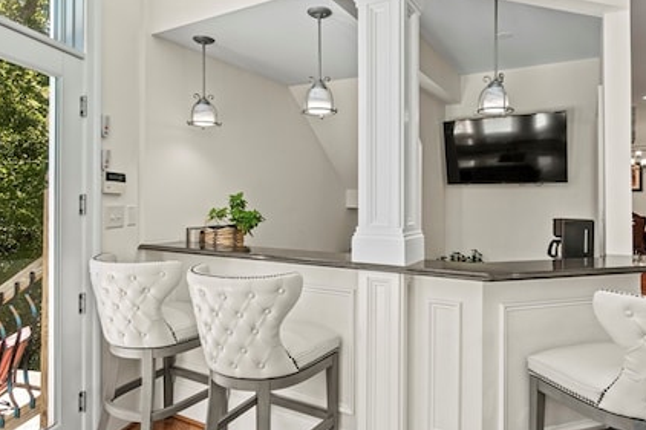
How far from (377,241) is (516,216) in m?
3.14

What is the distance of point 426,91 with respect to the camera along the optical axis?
4.31 m

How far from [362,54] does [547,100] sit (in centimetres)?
309

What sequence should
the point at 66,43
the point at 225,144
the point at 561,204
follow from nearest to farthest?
1. the point at 66,43
2. the point at 225,144
3. the point at 561,204

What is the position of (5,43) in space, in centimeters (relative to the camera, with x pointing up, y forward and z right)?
(75, 217, -137)

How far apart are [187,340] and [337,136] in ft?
9.45

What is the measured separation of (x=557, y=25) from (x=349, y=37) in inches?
63.5

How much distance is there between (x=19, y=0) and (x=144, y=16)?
0.83 meters

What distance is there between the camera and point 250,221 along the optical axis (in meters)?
3.06

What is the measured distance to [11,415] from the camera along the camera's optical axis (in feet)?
7.46

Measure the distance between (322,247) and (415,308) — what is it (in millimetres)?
2936

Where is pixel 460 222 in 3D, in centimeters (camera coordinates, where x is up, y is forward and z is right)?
(-8, 507, 151)

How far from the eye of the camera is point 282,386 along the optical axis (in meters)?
1.96

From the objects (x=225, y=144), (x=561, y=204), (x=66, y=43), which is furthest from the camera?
(x=561, y=204)

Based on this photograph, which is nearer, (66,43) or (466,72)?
(66,43)

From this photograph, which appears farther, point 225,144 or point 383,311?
point 225,144

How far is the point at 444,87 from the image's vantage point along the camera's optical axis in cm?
444

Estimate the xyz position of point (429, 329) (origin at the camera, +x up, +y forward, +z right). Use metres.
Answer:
(-0.51, 2.07, 0.48)

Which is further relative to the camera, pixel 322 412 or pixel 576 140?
pixel 576 140

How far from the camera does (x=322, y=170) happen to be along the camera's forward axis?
5.02 metres

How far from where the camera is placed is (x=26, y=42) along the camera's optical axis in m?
2.27

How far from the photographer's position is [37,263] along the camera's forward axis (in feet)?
7.90

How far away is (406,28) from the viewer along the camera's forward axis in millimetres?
2165
